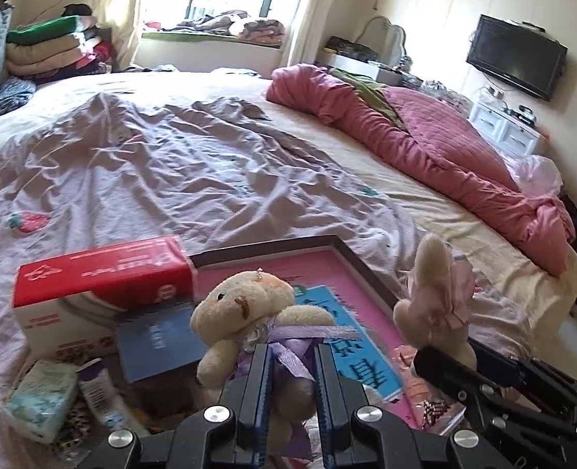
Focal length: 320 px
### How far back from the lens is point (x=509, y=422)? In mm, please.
89 millimetres

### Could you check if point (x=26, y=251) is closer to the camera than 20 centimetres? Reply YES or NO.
NO

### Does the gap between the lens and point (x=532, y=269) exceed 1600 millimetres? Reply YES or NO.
NO

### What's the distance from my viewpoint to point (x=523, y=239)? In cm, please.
67.9 centimetres

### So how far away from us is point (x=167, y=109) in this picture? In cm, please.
81.7 centimetres

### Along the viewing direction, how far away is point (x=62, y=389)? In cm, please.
18.3 centimetres

